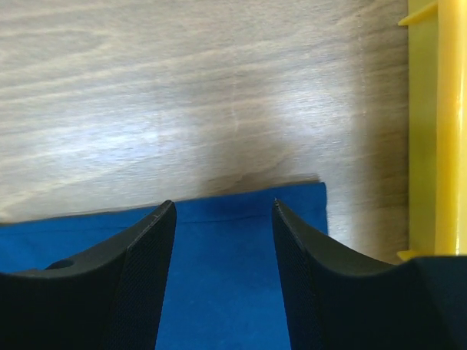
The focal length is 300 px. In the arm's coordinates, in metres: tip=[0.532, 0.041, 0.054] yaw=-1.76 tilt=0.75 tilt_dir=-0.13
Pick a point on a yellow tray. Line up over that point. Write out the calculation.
Yellow tray: at (455, 120)
Going straight down, the gripper lands at: (227, 193)
Gap right in the picture ~ 0.090 m
Gap up in the picture ~ 0.040 m
Picture right, in the arm's axes = (cos(yaw), sin(yaw)) = (cos(-1.76), sin(-1.76)) = (-0.188, -0.982)
Picture up, in the arm's axes = (-sin(yaw), cos(yaw)) = (0.982, -0.188)
Move = gap right * picture right + gap up * picture up = 0.090 * (-0.188, -0.982) + 0.040 * (0.982, -0.188) = (0.022, -0.096) m
Target = tip + move = (0.532, 0.041) + (0.022, -0.096) = (0.554, -0.055) m
Distance to move = sqrt(0.022**2 + (-0.096)**2) = 0.098 m
Already lined up (within 0.02 m)? 0.098 >= 0.02, so no
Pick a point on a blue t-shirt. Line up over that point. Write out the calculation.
Blue t-shirt: at (216, 288)
Going straight down, the gripper lands at: (227, 193)
Gap right in the picture ~ -0.008 m
Gap up in the picture ~ -0.063 m
Picture right, in the arm's axes = (cos(yaw), sin(yaw)) = (cos(-1.76), sin(-1.76)) = (-0.188, -0.982)
Picture up, in the arm's axes = (-sin(yaw), cos(yaw)) = (0.982, -0.188)
Move = gap right * picture right + gap up * picture up = -0.008 * (-0.188, -0.982) + (-0.063) * (0.982, -0.188) = (-0.060, 0.020) m
Target = tip + move = (0.532, 0.041) + (-0.060, 0.020) = (0.472, 0.061) m
Distance to move = sqrt((-0.060)**2 + 0.020**2) = 0.063 m
Already lined up (within 0.02 m)? 0.063 >= 0.02, so no
